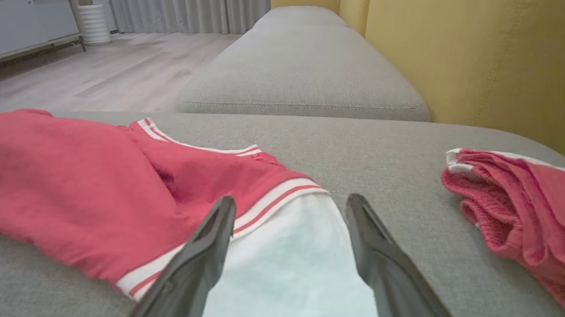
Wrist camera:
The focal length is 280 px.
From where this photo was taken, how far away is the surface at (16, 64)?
From the lens, the surface at (16, 64) is about 88.5 inches away.
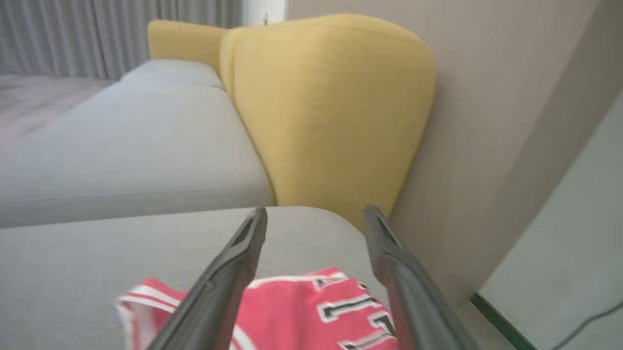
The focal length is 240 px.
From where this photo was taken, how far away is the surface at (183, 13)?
From the lens, the surface at (183, 13) is about 102.4 inches away.
